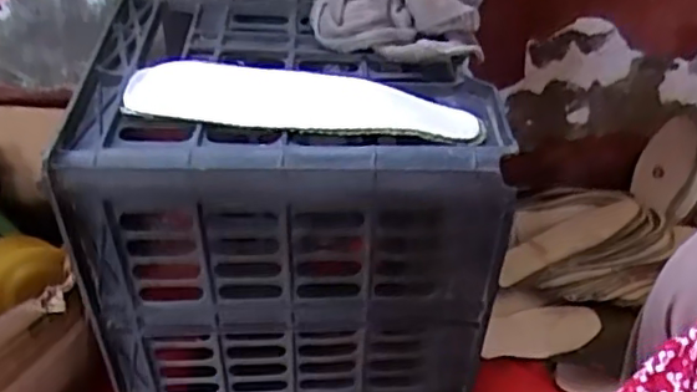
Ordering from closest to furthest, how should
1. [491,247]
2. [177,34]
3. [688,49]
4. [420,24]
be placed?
[491,247] < [420,24] < [177,34] < [688,49]

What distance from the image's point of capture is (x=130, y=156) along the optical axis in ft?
1.378

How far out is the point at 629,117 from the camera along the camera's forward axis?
38.52 inches

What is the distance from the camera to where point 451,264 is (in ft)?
1.562

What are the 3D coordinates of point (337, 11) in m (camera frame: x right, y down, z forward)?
(-0.007, -0.134, 0.531)

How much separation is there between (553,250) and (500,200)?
541 millimetres

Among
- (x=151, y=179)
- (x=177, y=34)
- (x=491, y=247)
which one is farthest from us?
(x=177, y=34)

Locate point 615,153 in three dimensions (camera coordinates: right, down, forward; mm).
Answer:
(386, -60, 1021)

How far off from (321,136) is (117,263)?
156 millimetres

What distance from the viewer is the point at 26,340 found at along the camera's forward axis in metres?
0.610

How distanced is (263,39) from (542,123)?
529mm

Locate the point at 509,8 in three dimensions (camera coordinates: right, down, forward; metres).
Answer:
(0.188, -0.218, 0.838)

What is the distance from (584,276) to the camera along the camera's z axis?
92.2cm

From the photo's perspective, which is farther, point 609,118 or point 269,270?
point 609,118

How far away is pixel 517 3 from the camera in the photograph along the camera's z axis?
83.5cm

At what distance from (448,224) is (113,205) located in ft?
0.671

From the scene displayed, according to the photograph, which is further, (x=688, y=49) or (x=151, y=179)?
(x=688, y=49)

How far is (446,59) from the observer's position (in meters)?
0.514

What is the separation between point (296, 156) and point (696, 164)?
2.430 ft

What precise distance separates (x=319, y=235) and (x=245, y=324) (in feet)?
0.327

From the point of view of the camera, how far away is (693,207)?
1.012 m

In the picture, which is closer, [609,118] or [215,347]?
[215,347]

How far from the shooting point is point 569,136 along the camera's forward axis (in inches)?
38.94
